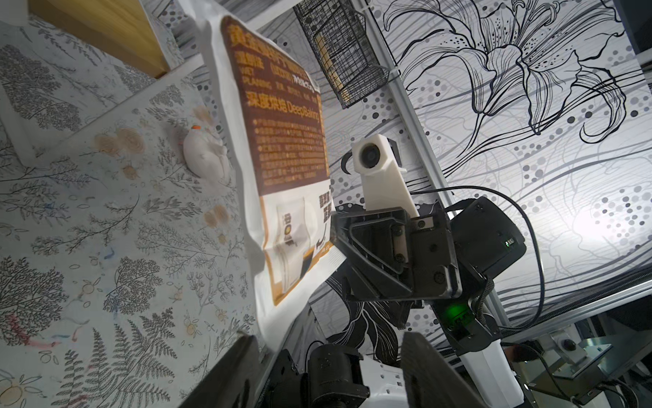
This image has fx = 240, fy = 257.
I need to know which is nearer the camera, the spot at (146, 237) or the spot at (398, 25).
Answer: spot at (146, 237)
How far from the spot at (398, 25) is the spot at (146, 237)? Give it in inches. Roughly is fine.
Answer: 27
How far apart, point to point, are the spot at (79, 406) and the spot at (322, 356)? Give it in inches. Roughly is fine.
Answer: 10
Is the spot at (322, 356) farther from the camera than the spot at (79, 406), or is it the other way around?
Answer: spot at (322, 356)
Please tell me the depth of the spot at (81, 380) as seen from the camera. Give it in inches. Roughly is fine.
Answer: 8
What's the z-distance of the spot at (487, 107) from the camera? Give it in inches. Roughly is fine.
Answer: 24
